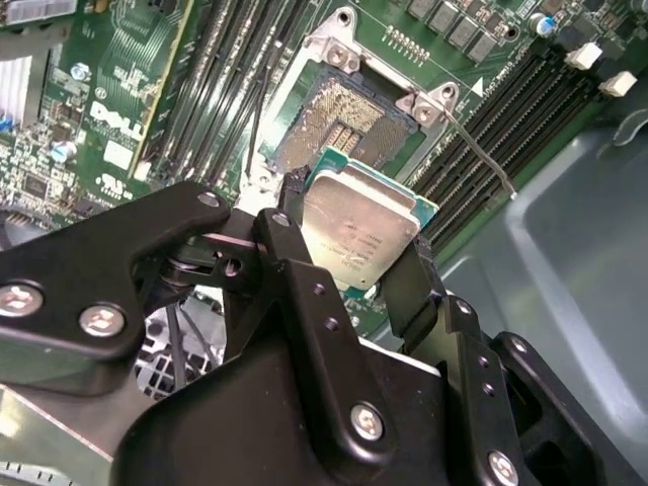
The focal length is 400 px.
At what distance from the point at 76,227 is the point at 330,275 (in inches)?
2.11

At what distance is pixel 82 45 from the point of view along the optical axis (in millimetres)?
179

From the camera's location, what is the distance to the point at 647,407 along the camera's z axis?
0.116 m

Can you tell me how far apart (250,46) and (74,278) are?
0.141 m

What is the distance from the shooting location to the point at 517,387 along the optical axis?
0.106 m

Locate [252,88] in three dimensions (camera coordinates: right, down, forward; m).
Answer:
(-0.032, -0.069, 0.183)

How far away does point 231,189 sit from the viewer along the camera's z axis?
21.7 cm

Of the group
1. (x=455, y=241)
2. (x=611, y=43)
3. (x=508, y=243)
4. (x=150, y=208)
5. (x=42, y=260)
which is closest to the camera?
(x=42, y=260)

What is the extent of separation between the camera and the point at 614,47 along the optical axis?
160mm

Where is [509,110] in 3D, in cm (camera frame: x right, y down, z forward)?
(8.4, -5.8, 17.8)

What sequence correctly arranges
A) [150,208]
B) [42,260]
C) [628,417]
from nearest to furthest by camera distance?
1. [42,260]
2. [150,208]
3. [628,417]

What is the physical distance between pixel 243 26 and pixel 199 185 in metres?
0.095

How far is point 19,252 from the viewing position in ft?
0.212

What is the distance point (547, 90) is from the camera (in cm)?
17.5

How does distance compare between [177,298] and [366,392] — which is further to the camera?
[177,298]

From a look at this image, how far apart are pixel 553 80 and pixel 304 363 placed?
0.168m

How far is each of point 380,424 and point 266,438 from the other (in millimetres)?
18

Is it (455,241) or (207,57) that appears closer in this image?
(207,57)

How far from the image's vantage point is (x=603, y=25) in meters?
0.160

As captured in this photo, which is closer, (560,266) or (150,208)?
(150,208)

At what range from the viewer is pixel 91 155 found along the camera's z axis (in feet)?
0.690

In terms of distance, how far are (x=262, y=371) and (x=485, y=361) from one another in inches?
2.21

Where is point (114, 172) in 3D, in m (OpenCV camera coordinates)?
(-0.112, -0.036, 0.216)
